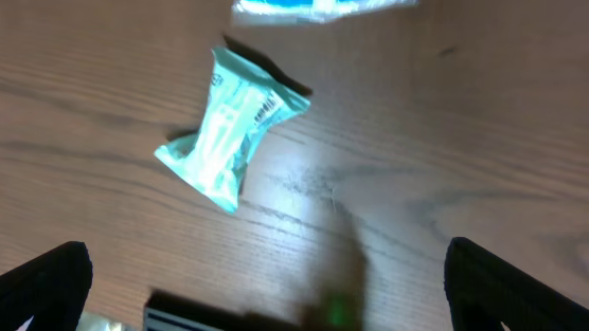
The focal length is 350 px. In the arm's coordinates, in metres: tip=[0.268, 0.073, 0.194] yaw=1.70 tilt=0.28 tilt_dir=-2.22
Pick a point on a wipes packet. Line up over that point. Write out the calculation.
Wipes packet: at (253, 103)
Spot straight below the gripper: (300, 118)
Error right in the picture ≈ -0.035 m
Error up in the picture ≈ 0.017 m
Picture right, in the arm's axes = (cos(yaw), sin(yaw)) = (cos(1.70), sin(1.70)) = (-0.129, 0.992)
Picture up, in the arm's axes = (-sin(yaw), cos(yaw)) = (-0.992, -0.129)
Move = error right × picture right + error up × picture up = -0.035 × (-0.129, 0.992) + 0.017 × (-0.992, -0.129) = (-0.012, -0.037) m
Goal = tip + move = (0.268, 0.073) + (-0.012, -0.037) = (0.256, 0.036) m
Distance to move = √((-0.012)² + (-0.037)²) = 0.039 m
Already lined up (within 0.02 m)? 0.039 ≥ 0.02, so no
